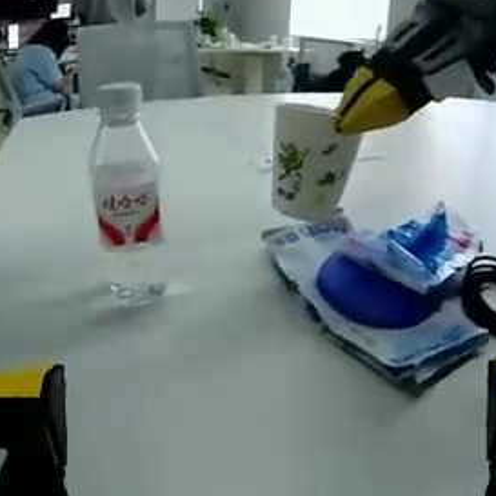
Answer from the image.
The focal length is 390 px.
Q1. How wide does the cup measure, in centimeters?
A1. About 6 cm.

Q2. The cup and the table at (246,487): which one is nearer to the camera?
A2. The table.

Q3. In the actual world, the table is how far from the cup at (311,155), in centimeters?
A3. About 22 cm.

